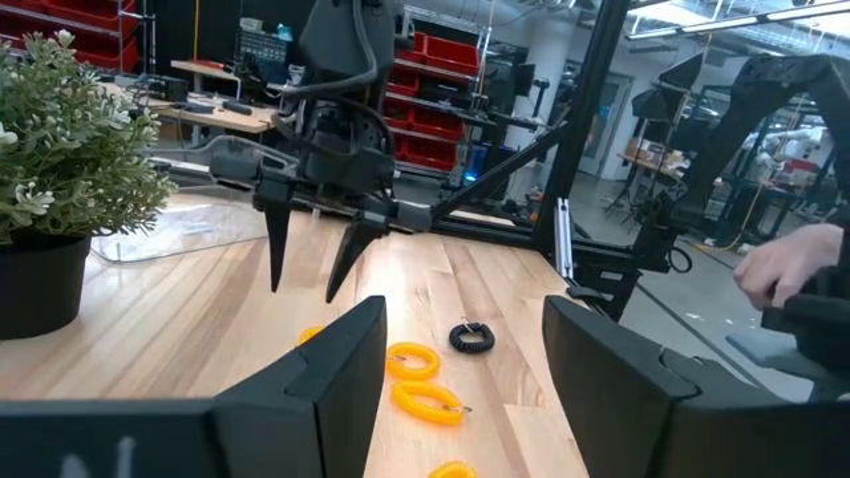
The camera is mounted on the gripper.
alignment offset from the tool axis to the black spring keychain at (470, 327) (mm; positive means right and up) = +36, -197
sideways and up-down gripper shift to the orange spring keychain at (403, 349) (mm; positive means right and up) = -36, -187
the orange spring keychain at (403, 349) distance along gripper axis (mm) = 264
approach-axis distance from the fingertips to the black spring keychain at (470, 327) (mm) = 323
